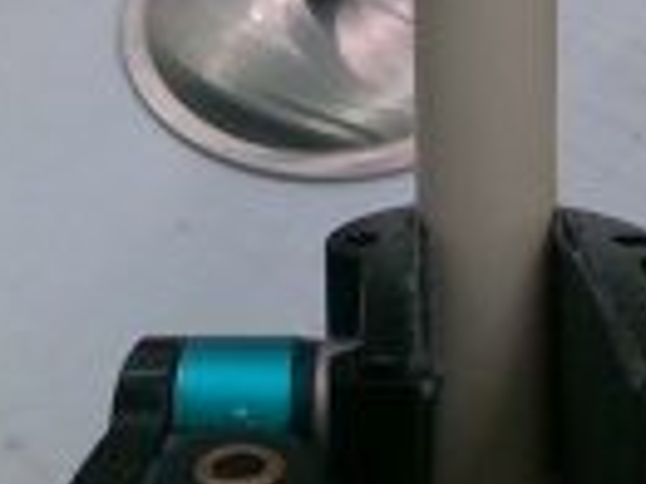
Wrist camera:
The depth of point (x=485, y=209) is ten centimetres.
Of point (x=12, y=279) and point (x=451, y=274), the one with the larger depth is point (x=12, y=279).
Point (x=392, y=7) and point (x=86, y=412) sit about eighteen centimetres from each other.
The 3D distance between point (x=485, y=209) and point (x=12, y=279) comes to twenty-six centimetres.
